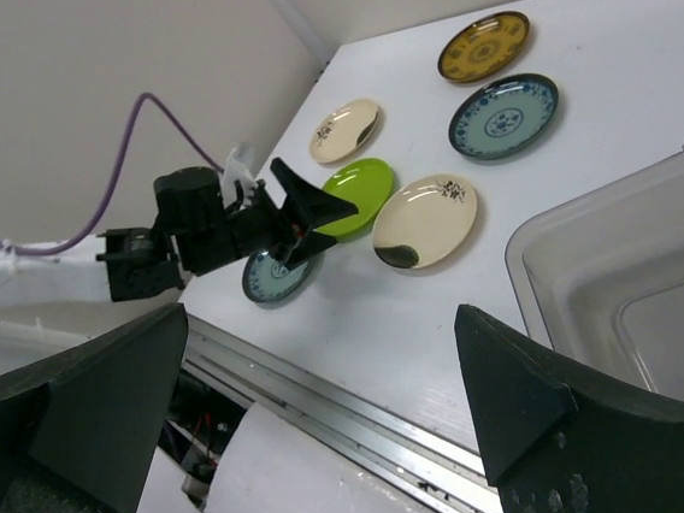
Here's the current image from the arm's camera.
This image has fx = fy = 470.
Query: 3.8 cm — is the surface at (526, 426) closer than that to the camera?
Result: no
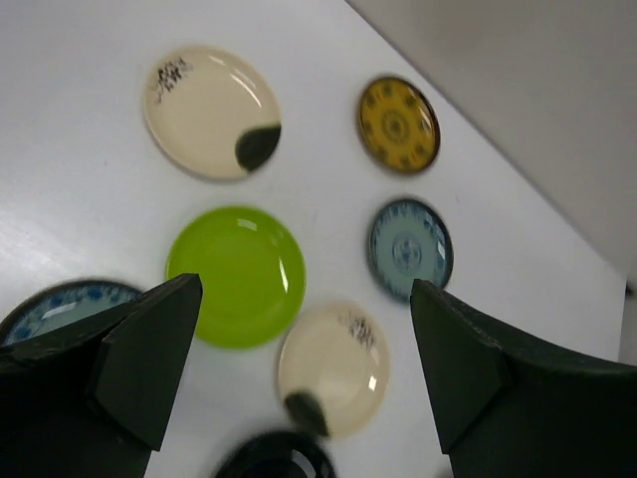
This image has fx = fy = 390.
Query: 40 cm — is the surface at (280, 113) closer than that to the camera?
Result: no
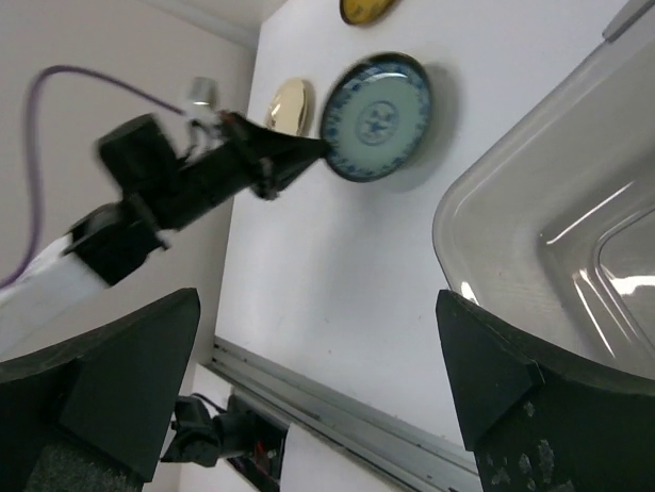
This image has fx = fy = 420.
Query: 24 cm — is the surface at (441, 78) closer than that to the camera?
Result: no
